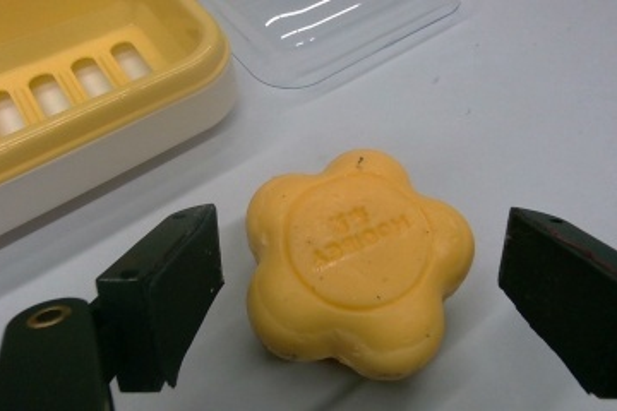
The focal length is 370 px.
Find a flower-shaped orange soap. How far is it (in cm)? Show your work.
Pixel: (359, 261)
Endpoints: (249, 237), (460, 283)
Size in pixels = √((460 - 249)² + (283 - 237)²) = 216 px
Actual size ≈ 5.8 cm
Depth = focal length · actual size / size in pixels = 370 · 5.8 / 216 = 9.9 cm
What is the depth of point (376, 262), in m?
0.091
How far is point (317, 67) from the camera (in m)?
0.174
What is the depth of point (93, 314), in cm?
6.3
